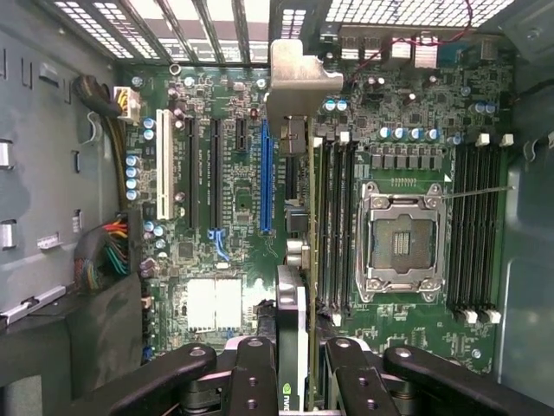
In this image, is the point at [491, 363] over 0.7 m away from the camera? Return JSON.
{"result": false}

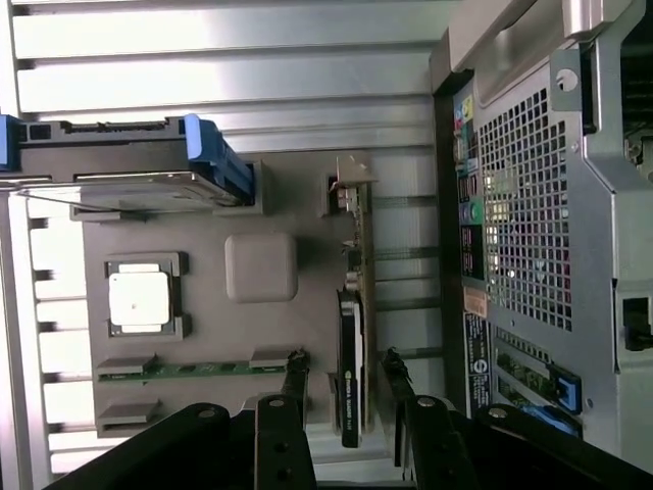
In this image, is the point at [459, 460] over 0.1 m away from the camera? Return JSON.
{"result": false}

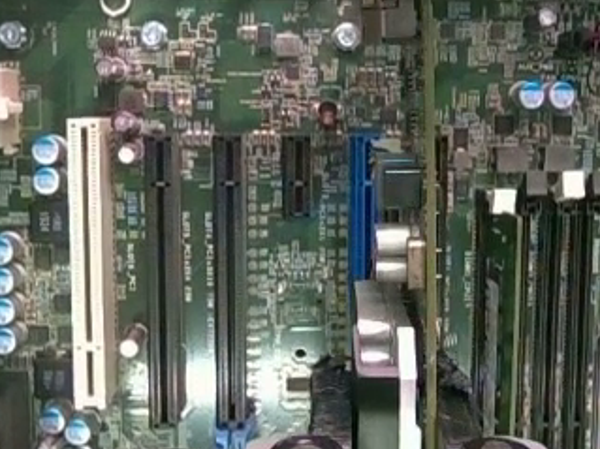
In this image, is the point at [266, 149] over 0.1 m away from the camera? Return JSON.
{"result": true}

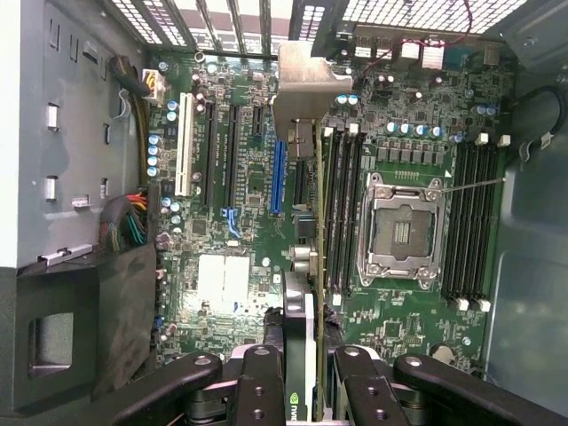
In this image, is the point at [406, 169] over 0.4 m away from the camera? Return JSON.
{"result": false}

